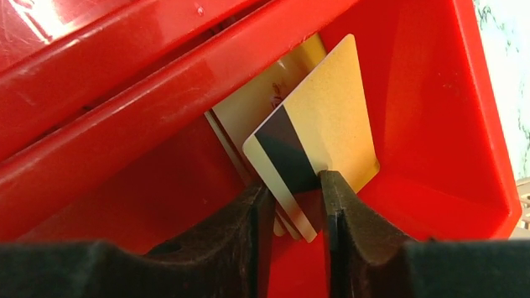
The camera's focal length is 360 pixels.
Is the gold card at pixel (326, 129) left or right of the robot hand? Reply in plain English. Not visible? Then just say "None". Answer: Relative to my fingers, the gold card at pixel (326, 129) is on my right.
